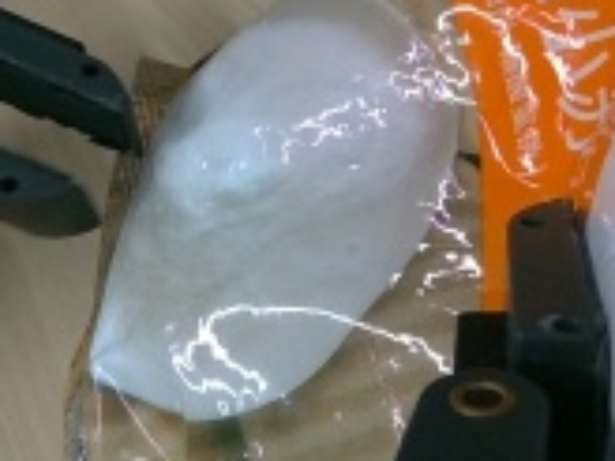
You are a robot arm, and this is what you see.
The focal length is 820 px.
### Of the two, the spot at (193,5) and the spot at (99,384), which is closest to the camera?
The spot at (99,384)

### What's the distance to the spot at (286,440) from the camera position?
13.5 cm

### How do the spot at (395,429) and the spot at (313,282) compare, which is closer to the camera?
The spot at (395,429)

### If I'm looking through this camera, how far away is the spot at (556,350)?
7.4 cm

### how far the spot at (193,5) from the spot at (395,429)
19.2 cm

